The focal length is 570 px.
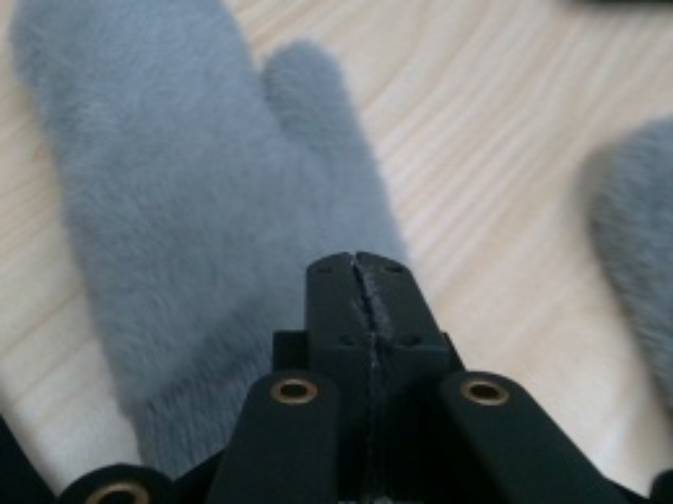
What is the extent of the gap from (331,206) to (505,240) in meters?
0.06

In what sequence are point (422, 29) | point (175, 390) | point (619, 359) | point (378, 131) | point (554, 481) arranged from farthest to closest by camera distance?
point (422, 29) → point (378, 131) → point (619, 359) → point (175, 390) → point (554, 481)

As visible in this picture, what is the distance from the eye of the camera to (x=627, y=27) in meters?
0.25

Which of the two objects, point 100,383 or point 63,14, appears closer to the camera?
point 100,383

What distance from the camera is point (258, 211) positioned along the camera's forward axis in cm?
16.7

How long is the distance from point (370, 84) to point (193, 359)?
5.05 inches

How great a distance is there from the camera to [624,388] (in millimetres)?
169

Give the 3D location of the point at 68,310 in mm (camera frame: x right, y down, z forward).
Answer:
(-79, 17, 162)

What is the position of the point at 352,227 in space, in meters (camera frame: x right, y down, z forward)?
(0.004, -0.007, 0.173)

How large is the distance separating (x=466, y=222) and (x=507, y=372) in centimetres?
5.2

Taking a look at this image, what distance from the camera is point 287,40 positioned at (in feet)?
0.74

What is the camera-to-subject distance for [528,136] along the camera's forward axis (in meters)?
0.21

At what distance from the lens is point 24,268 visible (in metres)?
0.17

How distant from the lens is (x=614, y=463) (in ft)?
0.52

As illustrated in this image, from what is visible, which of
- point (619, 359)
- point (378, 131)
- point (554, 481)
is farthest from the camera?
point (378, 131)

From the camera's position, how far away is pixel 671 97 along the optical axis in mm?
231

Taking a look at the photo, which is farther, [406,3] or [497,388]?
[406,3]

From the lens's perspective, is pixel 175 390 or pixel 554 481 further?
pixel 175 390

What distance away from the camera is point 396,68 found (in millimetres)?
223

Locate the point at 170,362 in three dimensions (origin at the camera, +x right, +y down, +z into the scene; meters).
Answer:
(-0.042, 0.028, 0.141)

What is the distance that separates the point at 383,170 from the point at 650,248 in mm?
86

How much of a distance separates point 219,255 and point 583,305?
114mm

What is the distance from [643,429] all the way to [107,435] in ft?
0.49
